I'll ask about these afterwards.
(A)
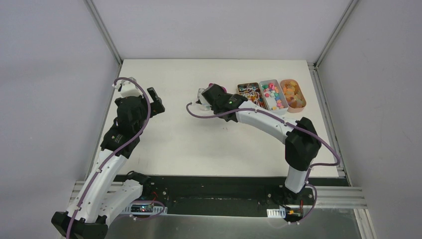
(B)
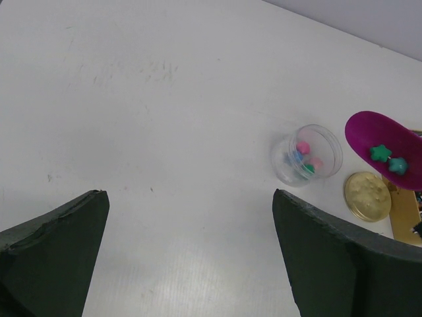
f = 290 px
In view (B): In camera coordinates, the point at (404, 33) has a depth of 24 inches.
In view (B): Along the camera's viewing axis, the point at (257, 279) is 16 inches out.
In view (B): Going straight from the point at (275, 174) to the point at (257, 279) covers 6 inches.
